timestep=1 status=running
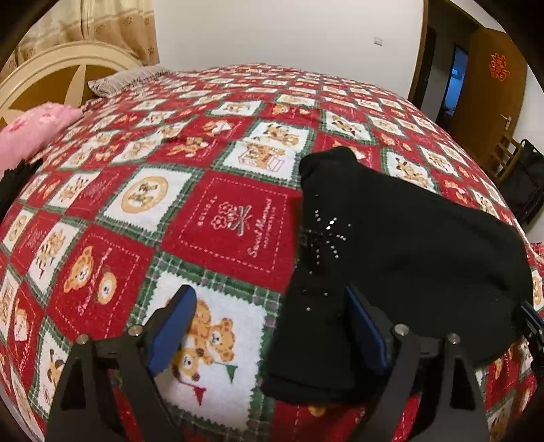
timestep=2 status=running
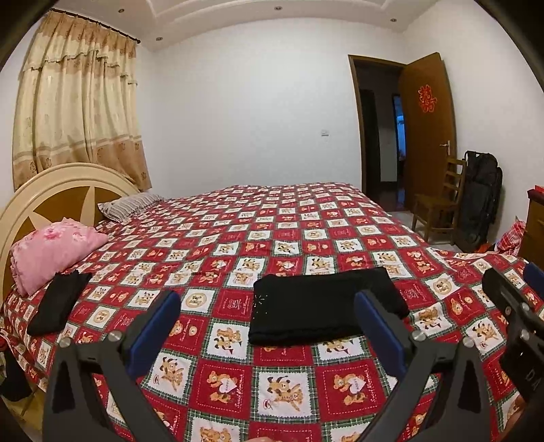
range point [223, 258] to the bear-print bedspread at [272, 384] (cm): 42.0
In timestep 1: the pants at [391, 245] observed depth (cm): 12.3
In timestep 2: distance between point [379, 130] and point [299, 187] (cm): 328.6
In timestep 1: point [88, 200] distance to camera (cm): 17.6
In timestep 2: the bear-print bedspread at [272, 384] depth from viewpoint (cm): 24.8
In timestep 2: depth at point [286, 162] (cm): 229.5
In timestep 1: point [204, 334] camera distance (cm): 10.3
